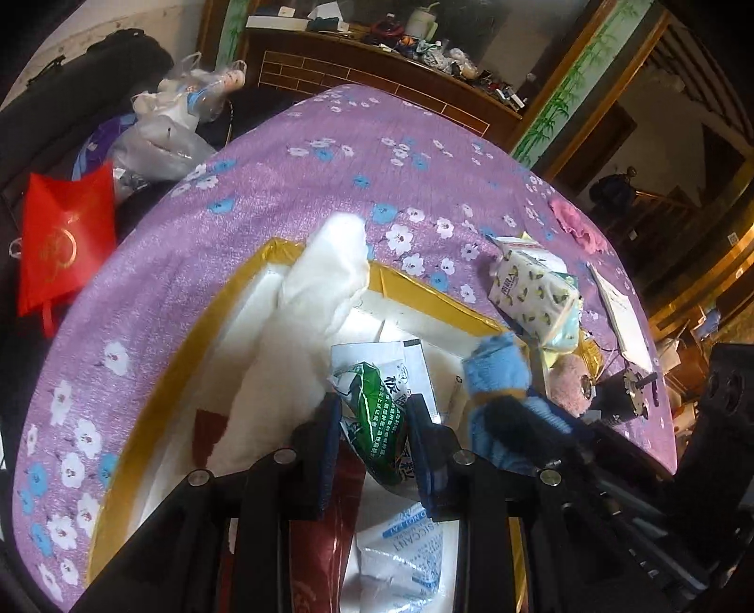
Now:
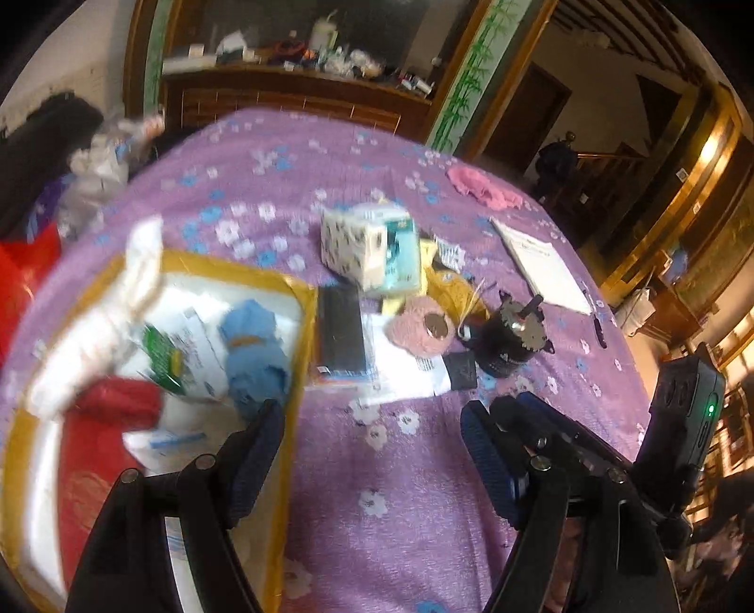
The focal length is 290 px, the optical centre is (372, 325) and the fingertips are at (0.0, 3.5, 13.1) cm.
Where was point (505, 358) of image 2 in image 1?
[616, 418]
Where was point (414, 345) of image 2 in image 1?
[571, 403]
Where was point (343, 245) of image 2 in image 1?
[534, 297]
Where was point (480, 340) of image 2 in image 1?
[602, 399]
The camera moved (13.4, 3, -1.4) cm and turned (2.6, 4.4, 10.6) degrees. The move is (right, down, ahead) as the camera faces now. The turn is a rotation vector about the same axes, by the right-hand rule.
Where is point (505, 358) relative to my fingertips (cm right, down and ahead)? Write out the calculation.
Match in image 1: (616, 418)
Lens distortion: too large to triangulate
Depth ≈ 24.1 cm
Right of the camera ≈ 12.0 cm
Down from the camera ≈ 3.0 cm
From the fingertips = (right, down, depth) − fingertips = (12.0, 3.0, 24.1) − (0.0, 3.5, 13.1) = (12.0, -0.5, 11.0) cm
Between the fingers? no
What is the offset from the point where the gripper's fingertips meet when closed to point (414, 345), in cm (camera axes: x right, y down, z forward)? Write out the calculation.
Match in image 1: (571, 403)
Lens distortion: too large to triangulate
Depth ≈ 22.5 cm
Right of the camera = (x − centre x) × depth ÷ focal length = (414 − 372) × 22.5 ÷ 290 = 3.3 cm
Down from the camera = (y − centre y) × depth ÷ focal length = (345 − 325) × 22.5 ÷ 290 = 1.6 cm
From the fingertips = (right, down, depth) − fingertips = (3.3, 1.6, 22.5) − (0.0, 3.5, 13.1) = (3.3, -1.9, 9.4) cm
Between the fingers? no
